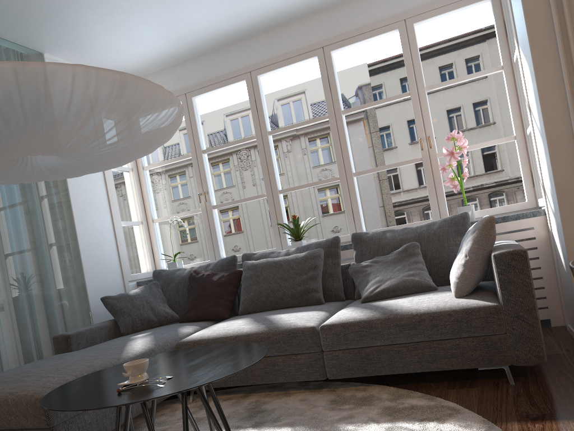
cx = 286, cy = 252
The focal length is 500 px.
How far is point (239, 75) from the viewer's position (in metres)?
4.47

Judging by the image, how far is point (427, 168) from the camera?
3.93m

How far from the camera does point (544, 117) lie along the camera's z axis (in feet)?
9.13

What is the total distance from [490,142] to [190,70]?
9.03 ft

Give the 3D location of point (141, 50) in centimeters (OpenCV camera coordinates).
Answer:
(-127, -176, 433)

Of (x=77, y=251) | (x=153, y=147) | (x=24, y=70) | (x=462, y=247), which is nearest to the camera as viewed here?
(x=24, y=70)

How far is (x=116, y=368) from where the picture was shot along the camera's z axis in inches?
84.6

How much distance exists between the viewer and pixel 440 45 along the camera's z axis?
5372cm

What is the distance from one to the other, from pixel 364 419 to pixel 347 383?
0.63m

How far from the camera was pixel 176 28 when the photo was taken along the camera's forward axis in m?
4.05

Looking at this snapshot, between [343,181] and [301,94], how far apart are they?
59195mm

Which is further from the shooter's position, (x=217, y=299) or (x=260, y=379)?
(x=217, y=299)

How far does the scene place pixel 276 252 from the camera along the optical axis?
387cm

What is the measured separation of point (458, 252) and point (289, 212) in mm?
60083

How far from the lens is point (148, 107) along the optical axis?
2.12m

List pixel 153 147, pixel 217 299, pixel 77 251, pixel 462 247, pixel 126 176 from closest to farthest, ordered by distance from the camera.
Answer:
1. pixel 153 147
2. pixel 462 247
3. pixel 217 299
4. pixel 77 251
5. pixel 126 176

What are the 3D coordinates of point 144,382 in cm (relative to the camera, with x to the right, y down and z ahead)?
(-50, 46, 176)

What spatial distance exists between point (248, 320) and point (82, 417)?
1188 mm

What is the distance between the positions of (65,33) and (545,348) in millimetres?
4034

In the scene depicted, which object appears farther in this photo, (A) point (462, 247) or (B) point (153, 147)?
(A) point (462, 247)

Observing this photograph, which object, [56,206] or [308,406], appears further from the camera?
[56,206]

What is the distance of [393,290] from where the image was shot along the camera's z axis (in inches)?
119

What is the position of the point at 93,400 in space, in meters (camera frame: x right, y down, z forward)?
(-0.63, 0.48, 1.61)
